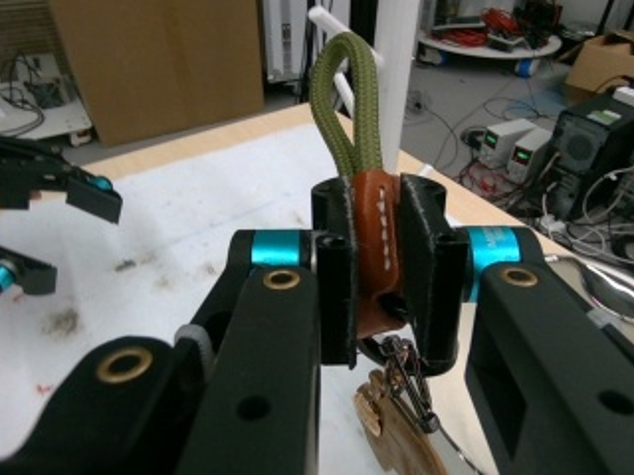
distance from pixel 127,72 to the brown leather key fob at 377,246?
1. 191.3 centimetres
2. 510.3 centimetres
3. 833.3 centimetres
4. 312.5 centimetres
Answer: 1
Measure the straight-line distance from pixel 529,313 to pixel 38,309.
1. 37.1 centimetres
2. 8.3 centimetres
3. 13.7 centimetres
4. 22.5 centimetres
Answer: 1
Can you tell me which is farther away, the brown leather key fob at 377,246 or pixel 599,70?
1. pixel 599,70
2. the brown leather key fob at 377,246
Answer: 1
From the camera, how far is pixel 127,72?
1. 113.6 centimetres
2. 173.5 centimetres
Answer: 2
